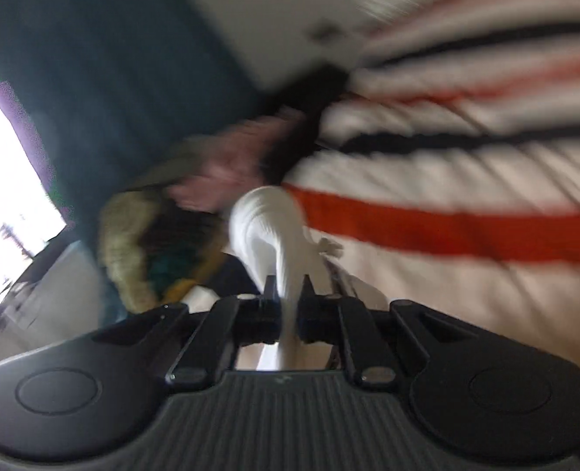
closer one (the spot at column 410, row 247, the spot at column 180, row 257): the spot at column 410, row 247
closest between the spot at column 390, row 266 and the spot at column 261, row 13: the spot at column 390, row 266
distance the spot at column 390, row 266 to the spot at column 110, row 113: 1.67 metres
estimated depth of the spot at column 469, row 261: 0.34 metres
